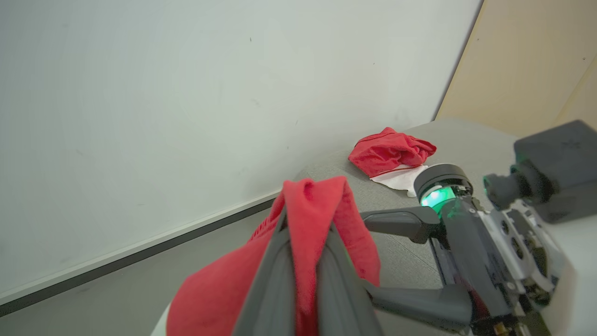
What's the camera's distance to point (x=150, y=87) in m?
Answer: Point (x=150, y=87) has a depth from the camera of 0.501 metres.
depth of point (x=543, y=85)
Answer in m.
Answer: The image puts point (x=543, y=85) at a depth of 1.048 metres.
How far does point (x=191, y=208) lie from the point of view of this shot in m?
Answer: Point (x=191, y=208) is at a depth of 0.721 metres.
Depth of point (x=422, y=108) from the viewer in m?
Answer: Seen from the camera, point (x=422, y=108) lies at a depth of 1.444 metres.
